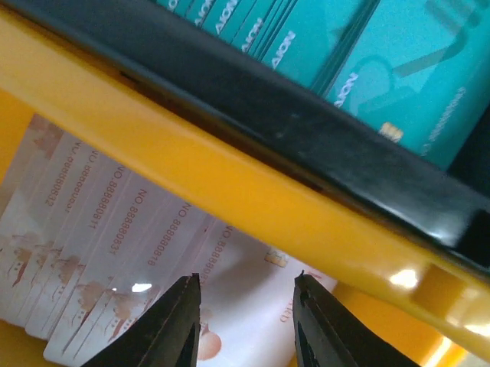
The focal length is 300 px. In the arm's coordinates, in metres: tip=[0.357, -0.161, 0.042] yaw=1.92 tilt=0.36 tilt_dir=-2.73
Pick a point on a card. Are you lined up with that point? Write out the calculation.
Card: pixel (111, 183)
Going straight down, the gripper lands at: (247, 276)
Gap right in the picture ≈ -0.048 m
Gap up in the picture ≈ 0.035 m
Picture right, in the arm's axes = (cos(yaw), sin(yaw)) = (cos(1.92), sin(1.92)) = (-0.342, 0.940)
Picture up, in the arm's axes = (-sin(yaw), cos(yaw)) = (-0.940, -0.342)
Move = gap right · picture right + gap up · picture up = -0.048 · (-0.342, 0.940) + 0.035 · (-0.940, -0.342) = (-0.016, -0.057) m
New position = tip + move = (0.357, -0.161) + (-0.016, -0.057) = (0.341, -0.218) m
Distance to move = √((-0.016)² + (-0.057)²) = 0.059 m
Lined up (within 0.02 m)? 0.059 ≥ 0.02, so no
